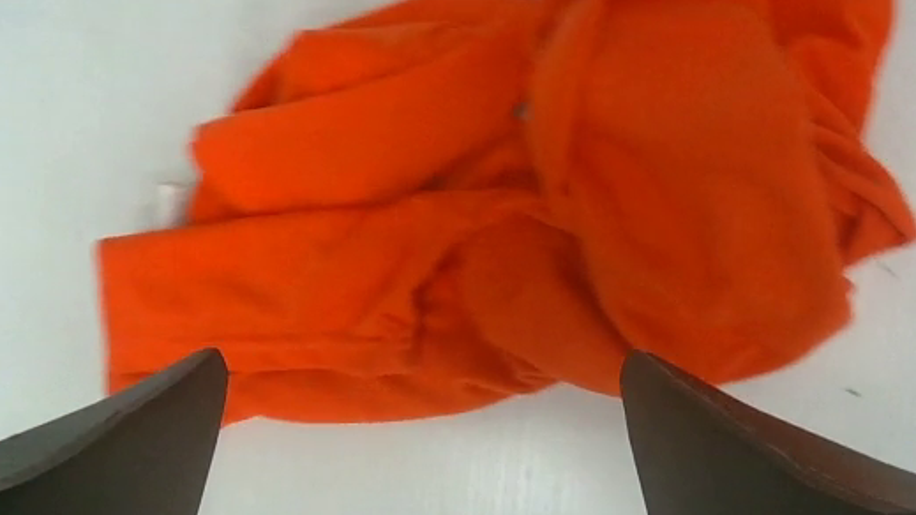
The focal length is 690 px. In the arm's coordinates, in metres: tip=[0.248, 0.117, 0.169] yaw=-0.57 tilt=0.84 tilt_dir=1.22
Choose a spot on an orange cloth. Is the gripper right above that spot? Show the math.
Orange cloth: pixel (470, 196)
Where the gripper would land: (497, 303)
Offset right in the image ≈ -0.012 m
Offset up in the image ≈ 0.042 m
Image right, in the arm's axes = (cos(yaw), sin(yaw)) = (cos(-0.57), sin(-0.57)) = (0.842, -0.540)
Image up, in the arm's axes = (-sin(yaw), cos(yaw)) = (0.540, 0.842)
Move = offset right × image right + offset up × image up = -0.012 × (0.842, -0.540) + 0.042 × (0.540, 0.842) = (0.013, 0.042) m
Target = tip + move = (0.248, 0.117) + (0.013, 0.042) = (0.261, 0.159) m
Length of the move = √(0.013² + 0.042²) = 0.044 m
Lined up (within 0.02 m)? 0.044 ≥ 0.02, so no
